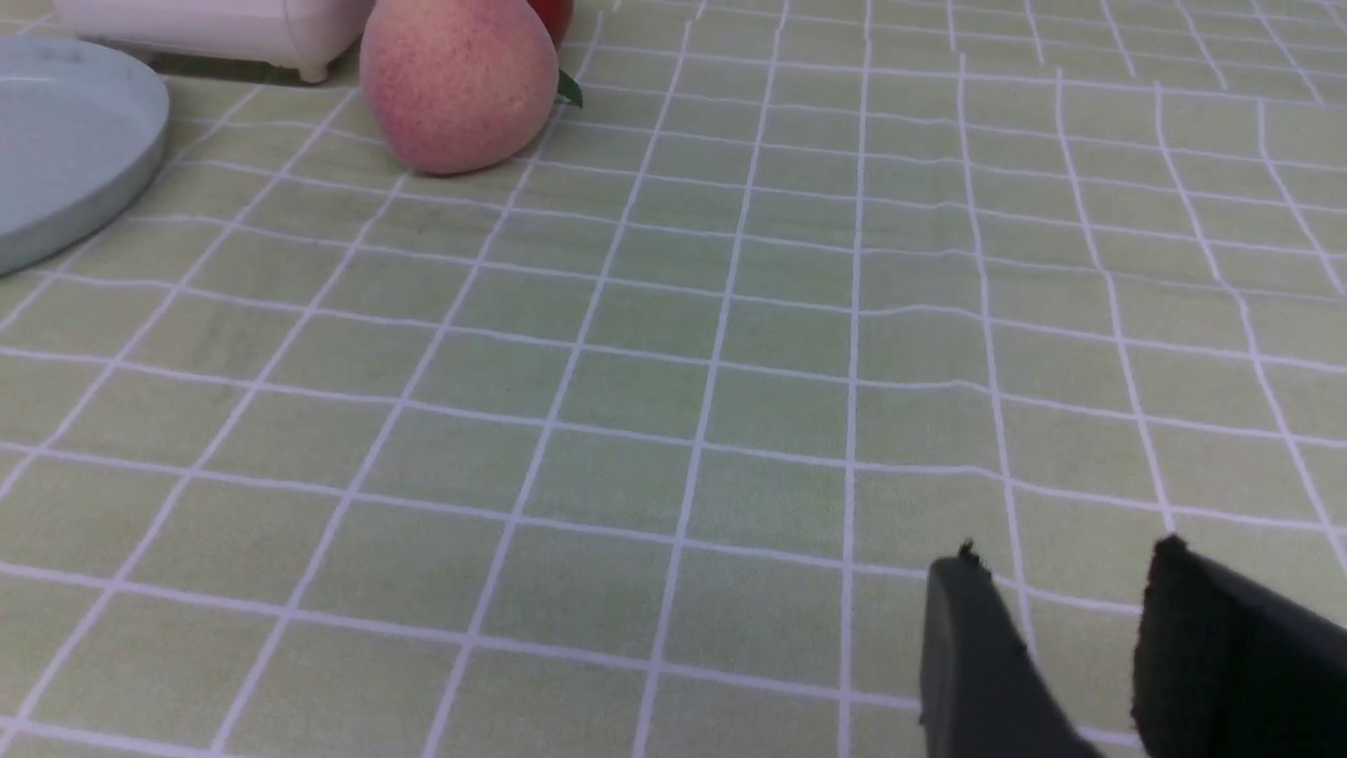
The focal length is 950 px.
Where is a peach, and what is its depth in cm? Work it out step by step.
Pixel: (460, 70)
Edge pixels: (361, 87), (556, 87)
Size in pixels = 556 − 361 = 195 px
True size ≈ 7.8 cm
Depth = focal length × true size / size in pixels = 950 × 7.8 / 195 = 38.0 cm
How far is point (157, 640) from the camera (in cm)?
24.6
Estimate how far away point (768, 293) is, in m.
0.36
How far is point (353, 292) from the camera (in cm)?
35.1
